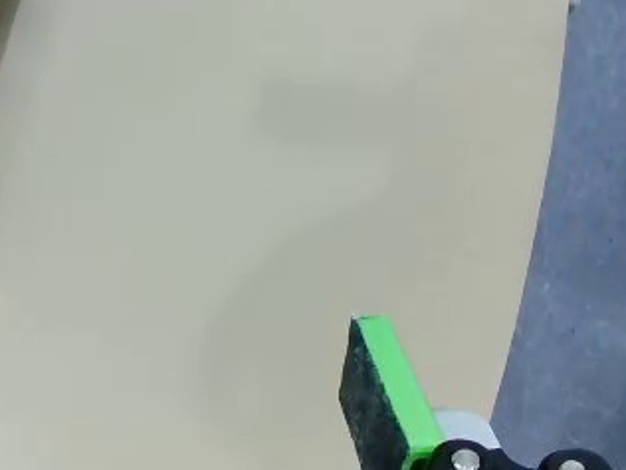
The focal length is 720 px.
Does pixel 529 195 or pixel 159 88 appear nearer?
pixel 159 88

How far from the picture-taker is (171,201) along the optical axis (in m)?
0.389

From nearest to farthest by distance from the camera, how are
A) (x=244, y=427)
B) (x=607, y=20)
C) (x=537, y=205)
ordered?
(x=244, y=427) → (x=537, y=205) → (x=607, y=20)

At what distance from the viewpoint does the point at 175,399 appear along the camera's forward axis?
394mm

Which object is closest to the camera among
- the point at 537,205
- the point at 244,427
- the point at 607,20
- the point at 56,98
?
the point at 56,98

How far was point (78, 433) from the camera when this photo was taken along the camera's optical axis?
38.5 cm

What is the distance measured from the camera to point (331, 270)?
1.337ft

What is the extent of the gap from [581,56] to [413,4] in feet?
3.731

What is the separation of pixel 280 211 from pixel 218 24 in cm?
11.1

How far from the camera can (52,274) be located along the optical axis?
0.378 meters

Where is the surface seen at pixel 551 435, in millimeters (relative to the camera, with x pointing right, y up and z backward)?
(509, -424, -1425)

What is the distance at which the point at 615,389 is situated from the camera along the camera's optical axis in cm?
144.9

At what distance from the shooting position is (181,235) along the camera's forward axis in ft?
1.282

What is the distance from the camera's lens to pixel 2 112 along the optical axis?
36.9 cm

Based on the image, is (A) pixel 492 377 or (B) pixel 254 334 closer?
(B) pixel 254 334

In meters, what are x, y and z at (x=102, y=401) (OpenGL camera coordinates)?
(-0.116, -0.096, -0.386)

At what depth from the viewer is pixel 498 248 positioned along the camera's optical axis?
427 millimetres

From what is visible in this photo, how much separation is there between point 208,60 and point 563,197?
1.165 meters

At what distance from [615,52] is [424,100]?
1205mm

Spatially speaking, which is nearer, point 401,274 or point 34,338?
point 34,338

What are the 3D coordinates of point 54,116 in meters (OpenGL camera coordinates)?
(-0.143, 0.065, -0.375)

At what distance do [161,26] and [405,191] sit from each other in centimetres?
16.8

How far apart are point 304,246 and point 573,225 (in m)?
1.143
